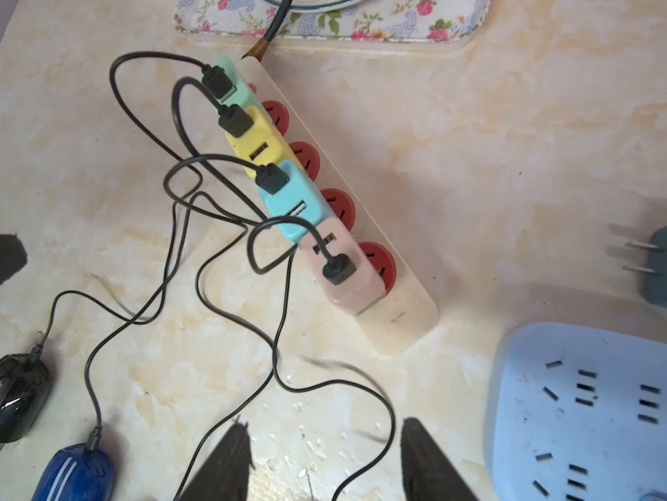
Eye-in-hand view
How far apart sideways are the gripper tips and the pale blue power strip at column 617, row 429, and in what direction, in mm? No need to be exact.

right: 138

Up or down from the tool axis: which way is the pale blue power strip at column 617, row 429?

down

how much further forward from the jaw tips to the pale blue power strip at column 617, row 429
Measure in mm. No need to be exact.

42

